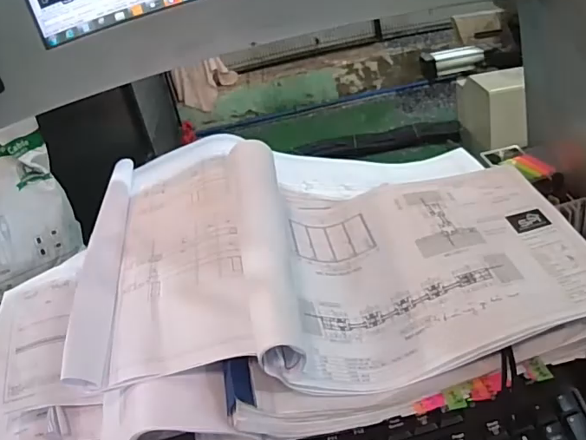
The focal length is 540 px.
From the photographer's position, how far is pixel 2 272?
2.176 ft

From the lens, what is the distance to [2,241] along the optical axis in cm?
66.8

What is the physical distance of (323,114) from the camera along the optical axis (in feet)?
12.891

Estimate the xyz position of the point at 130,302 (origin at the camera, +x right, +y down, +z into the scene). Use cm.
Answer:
(-13.0, 6.6, 41.2)

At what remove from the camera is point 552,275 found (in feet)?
1.240

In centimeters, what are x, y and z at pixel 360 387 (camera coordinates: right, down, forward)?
(4.4, 11.0, 33.9)

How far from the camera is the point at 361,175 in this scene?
600 mm

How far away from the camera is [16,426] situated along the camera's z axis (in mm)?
413

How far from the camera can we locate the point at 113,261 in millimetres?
455

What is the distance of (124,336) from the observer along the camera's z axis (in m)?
0.379

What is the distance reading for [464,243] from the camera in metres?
0.426
